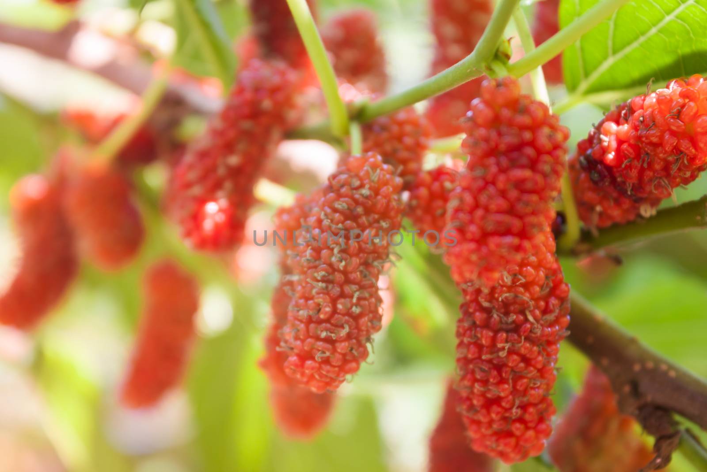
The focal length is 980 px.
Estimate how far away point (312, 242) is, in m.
0.10
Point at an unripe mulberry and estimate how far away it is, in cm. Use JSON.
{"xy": [341, 274], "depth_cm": 10.4}
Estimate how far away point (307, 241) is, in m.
0.11
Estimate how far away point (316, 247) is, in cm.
10.5
